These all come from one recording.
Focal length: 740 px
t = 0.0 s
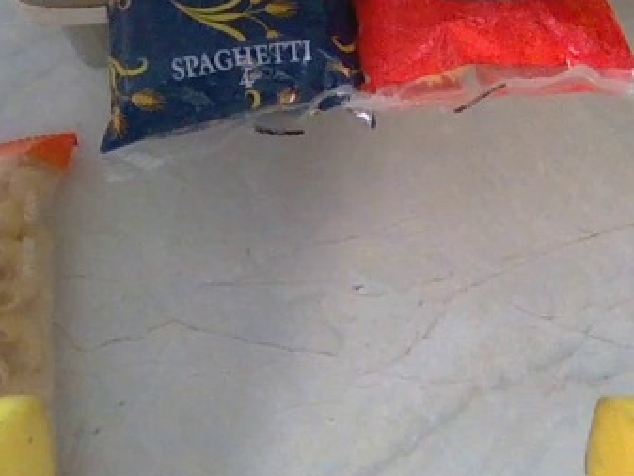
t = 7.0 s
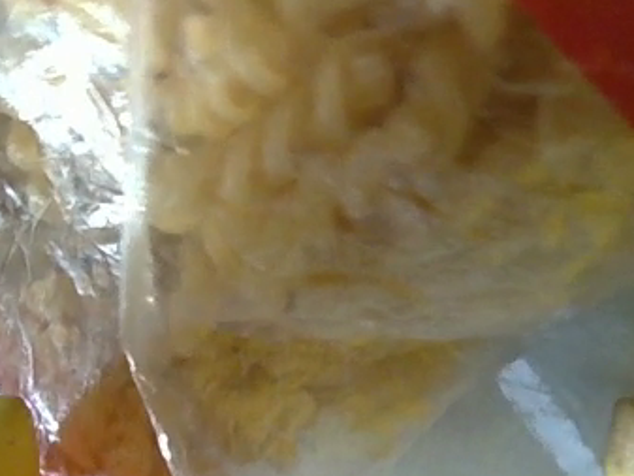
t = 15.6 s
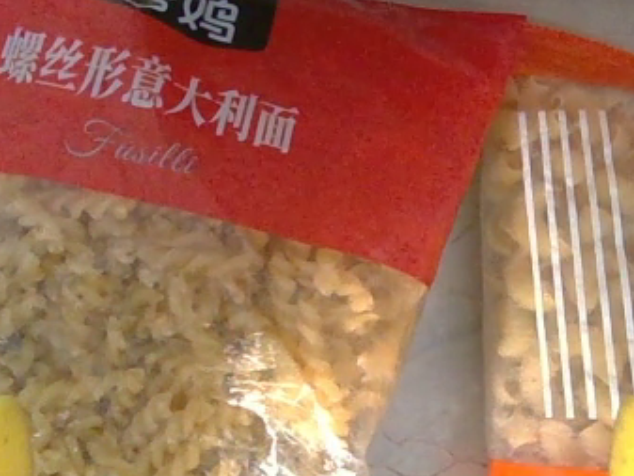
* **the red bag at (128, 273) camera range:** 18 centimeters
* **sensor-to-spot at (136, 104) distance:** 17 centimeters
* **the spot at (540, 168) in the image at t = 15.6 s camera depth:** 21 centimeters
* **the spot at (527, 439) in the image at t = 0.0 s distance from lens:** 27 centimeters
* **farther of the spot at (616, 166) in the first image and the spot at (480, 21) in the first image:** The spot at (616, 166) in the first image
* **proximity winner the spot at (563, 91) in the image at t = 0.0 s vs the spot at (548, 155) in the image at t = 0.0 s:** The spot at (563, 91) in the image at t = 0.0 s
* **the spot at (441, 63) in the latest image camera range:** 20 centimeters
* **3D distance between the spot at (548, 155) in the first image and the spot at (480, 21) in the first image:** 12 centimeters
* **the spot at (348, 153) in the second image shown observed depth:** 6 centimeters
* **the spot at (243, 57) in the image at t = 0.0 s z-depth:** 20 centimeters
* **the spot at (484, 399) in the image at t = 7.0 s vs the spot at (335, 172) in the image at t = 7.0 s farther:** The spot at (484, 399) in the image at t = 7.0 s
